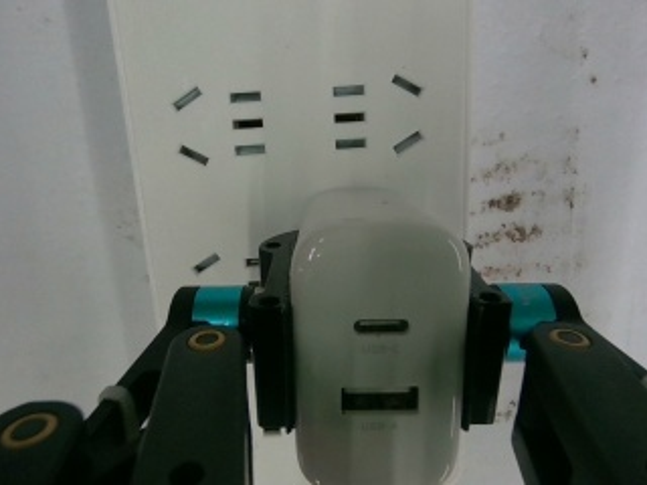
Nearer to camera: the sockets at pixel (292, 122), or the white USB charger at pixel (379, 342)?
The white USB charger

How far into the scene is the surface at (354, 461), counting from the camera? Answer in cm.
8.2 centimetres

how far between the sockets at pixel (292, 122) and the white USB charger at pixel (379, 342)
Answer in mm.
59 millimetres

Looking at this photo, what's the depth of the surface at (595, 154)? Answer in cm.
14.0 centimetres

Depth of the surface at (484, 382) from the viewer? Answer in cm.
8.1 centimetres

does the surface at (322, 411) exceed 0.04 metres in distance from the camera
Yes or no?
Yes

